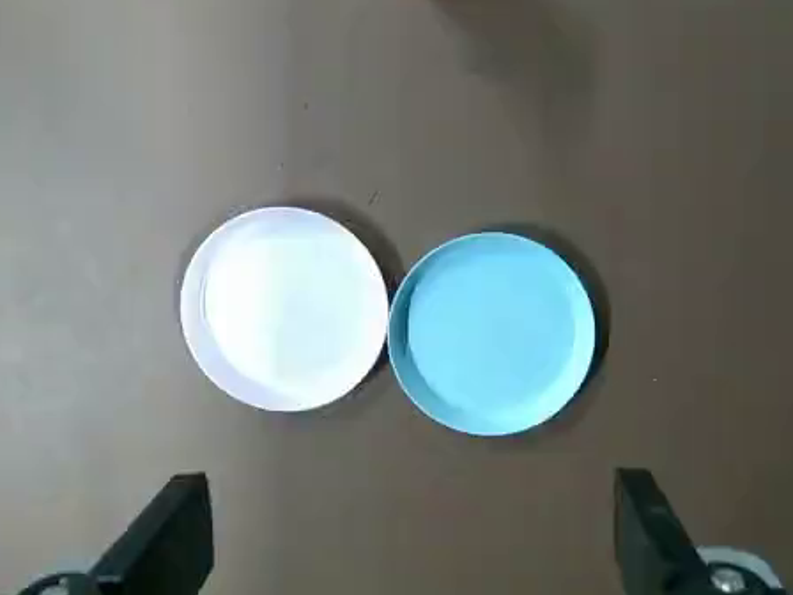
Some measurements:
Hey, how wide's the white plate seen at (285, 305), in mm?
=> 183 millimeters
